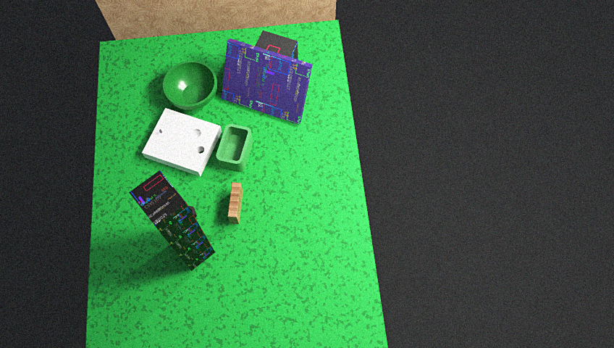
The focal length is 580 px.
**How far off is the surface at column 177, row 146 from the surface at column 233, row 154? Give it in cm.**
11 centimetres

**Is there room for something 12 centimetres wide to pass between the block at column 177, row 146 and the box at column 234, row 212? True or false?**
false

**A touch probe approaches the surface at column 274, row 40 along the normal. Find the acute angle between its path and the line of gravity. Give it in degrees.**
0 degrees

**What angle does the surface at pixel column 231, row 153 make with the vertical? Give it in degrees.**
90 degrees

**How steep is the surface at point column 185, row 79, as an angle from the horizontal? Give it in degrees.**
39 degrees

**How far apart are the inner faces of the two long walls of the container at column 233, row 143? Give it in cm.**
4 centimetres

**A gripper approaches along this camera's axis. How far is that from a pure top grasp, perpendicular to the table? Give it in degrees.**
23 degrees

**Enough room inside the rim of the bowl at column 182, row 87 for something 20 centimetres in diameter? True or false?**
false

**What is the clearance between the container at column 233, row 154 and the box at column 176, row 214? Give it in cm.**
12 centimetres

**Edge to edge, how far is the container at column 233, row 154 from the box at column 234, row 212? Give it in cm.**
4 centimetres

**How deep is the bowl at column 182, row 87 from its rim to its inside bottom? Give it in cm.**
4 centimetres

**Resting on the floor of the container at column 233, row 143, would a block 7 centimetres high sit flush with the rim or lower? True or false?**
false

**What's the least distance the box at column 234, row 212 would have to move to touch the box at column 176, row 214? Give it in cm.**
5 centimetres

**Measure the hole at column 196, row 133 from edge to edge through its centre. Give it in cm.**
2 centimetres

